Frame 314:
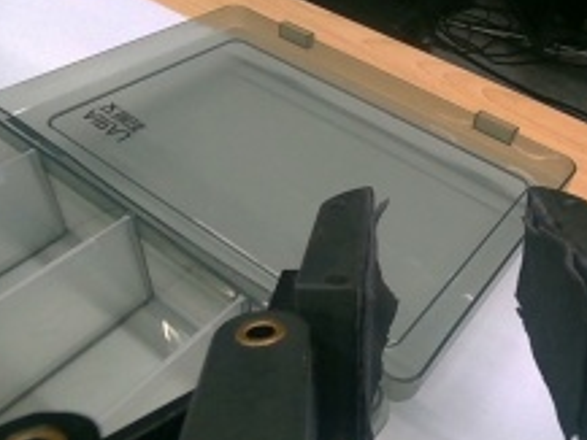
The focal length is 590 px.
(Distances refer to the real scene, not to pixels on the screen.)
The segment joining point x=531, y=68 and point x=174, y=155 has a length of 59.9 inches.
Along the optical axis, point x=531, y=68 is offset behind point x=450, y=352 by 52.9 inches.
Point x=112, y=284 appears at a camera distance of 7.9 inches.
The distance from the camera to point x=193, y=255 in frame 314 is 7.1 inches.
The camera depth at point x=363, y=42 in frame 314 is 15.4 inches.
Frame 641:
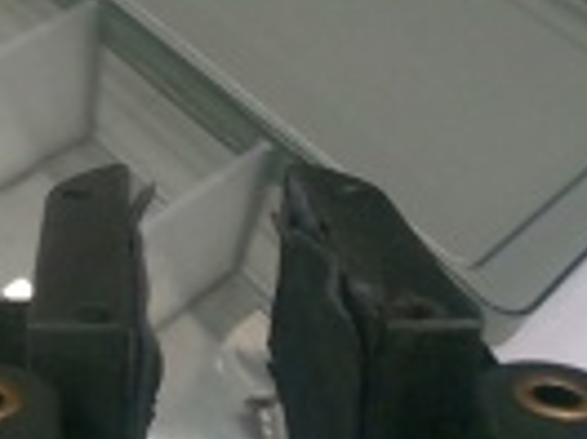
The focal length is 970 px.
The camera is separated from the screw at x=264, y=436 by 7.4 inches.
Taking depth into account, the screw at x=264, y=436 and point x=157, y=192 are 2.4 inches apart.
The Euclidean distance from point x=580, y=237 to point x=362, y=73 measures 2.6 inches.
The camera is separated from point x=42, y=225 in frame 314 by 9.1 inches.
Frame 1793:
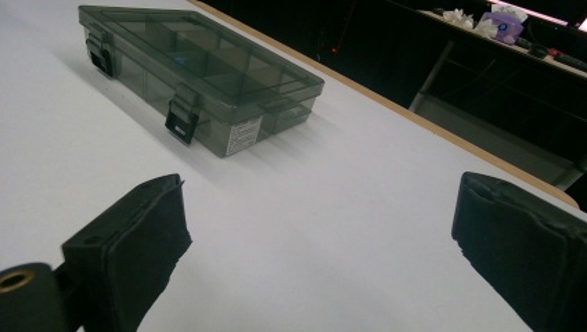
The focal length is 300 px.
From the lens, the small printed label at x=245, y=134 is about 9.3 inches away.
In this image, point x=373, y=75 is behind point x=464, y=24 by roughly 23.6 inches.
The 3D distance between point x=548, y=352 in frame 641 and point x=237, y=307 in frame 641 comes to 2.6 inches.
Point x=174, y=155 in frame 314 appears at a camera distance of 10.3 inches.
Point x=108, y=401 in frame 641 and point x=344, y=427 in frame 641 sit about 0.8 inches from each other.
